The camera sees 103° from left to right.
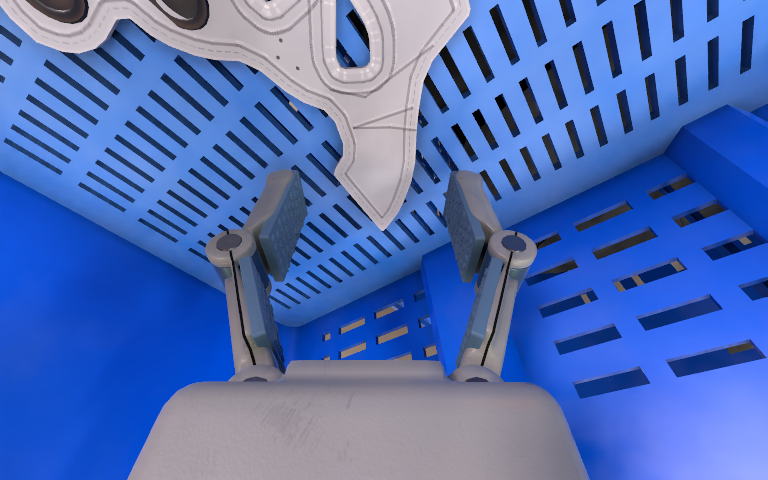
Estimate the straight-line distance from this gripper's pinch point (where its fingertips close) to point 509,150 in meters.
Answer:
0.08

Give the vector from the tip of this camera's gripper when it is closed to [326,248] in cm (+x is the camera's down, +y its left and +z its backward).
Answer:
(2.1, 3.3, -6.5)

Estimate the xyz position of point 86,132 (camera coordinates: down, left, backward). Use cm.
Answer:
(-5.1, 14.1, -14.6)

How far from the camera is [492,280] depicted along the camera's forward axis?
0.09 metres

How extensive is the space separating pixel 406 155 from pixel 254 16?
0.08 meters

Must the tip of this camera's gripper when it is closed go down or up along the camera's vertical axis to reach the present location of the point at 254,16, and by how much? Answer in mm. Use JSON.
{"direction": "up", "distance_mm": 68}

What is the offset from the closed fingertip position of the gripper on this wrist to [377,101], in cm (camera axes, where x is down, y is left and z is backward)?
(-4.5, -0.1, 0.2)

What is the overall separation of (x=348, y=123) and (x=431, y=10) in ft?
0.17

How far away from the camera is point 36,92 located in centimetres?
13.3

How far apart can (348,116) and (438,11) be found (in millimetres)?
53

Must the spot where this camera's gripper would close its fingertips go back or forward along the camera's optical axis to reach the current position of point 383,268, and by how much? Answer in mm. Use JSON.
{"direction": "forward", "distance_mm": 79}

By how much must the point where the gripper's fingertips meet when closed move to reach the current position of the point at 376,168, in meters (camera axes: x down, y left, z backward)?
(-0.021, 0.000, -0.017)

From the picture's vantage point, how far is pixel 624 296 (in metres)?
0.14

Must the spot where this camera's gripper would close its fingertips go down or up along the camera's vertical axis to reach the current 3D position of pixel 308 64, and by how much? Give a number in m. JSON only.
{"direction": "up", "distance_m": 0.056}

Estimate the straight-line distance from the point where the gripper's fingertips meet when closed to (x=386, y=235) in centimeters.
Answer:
6.0

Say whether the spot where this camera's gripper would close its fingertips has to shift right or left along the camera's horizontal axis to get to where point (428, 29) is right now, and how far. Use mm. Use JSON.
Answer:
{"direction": "right", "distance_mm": 21}

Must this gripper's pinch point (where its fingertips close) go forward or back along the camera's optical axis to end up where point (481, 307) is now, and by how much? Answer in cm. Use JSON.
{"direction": "back", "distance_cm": 5.3}

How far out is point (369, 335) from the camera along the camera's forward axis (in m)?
0.21

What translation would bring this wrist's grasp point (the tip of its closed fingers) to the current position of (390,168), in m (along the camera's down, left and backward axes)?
(-0.020, -0.007, -0.017)

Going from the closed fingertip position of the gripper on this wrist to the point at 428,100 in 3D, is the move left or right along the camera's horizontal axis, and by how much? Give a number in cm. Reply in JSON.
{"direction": "right", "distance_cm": 2.4}
